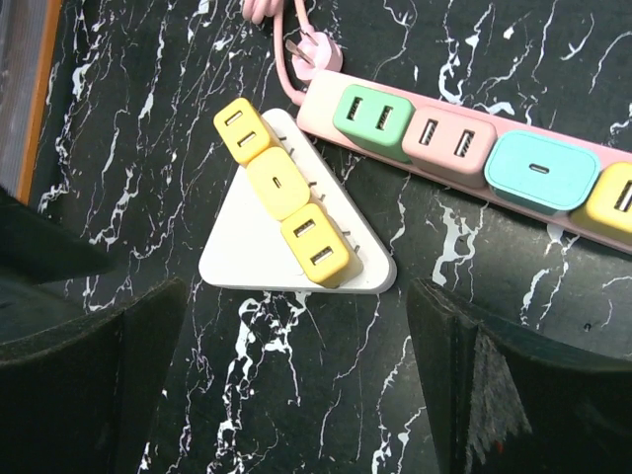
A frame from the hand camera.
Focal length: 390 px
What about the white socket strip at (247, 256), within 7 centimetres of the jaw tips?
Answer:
No.
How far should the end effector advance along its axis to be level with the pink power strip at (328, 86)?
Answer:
About 0.166 metres.
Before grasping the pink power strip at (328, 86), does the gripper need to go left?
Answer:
No.
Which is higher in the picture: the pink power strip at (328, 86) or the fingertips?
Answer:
The pink power strip at (328, 86).
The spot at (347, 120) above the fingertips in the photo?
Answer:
Yes.
